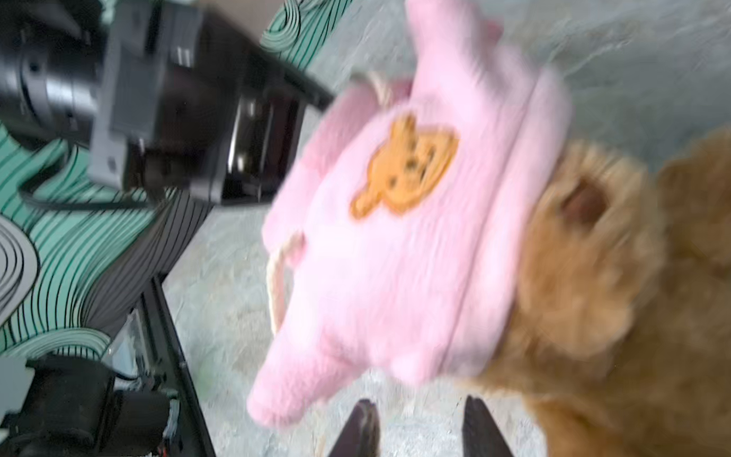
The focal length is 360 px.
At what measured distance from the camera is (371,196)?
0.12 meters

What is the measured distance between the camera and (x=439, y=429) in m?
0.25

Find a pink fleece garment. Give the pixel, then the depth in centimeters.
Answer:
[406,242], 11.0 centimeters

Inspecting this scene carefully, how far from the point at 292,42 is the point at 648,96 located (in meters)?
0.62

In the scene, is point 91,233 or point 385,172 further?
point 91,233

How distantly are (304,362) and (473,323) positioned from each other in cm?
6.2

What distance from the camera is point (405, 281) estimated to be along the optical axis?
110 millimetres

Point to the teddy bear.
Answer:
(665, 369)

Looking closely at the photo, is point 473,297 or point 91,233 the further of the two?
point 91,233

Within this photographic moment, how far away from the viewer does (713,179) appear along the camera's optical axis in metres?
0.13

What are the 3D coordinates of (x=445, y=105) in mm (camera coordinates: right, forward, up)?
(27, 112, 37)

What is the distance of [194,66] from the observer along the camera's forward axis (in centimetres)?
12.8

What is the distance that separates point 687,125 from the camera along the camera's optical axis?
0.699 ft

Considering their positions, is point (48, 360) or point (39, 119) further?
point (48, 360)

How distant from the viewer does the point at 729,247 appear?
12.9cm

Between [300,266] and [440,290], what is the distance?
5.4cm

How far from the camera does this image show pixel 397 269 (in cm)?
11.1

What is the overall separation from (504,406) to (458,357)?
15.6 cm

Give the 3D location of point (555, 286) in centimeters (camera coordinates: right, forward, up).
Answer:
(5.3, 9.3, -1.5)
